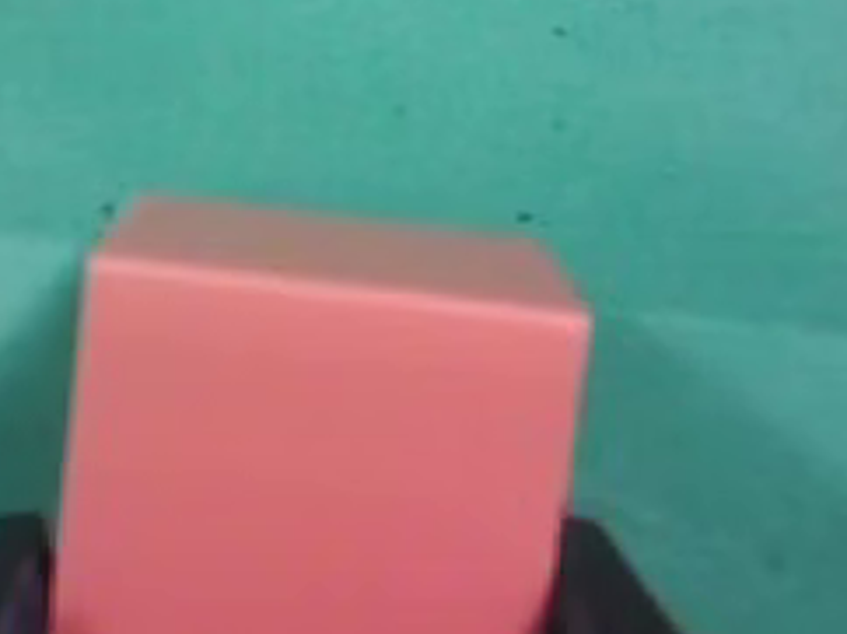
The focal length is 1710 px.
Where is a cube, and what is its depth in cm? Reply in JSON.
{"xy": [323, 429], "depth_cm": 11.6}
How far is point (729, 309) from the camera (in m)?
0.15
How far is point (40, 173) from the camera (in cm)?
14.2
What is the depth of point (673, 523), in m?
0.15
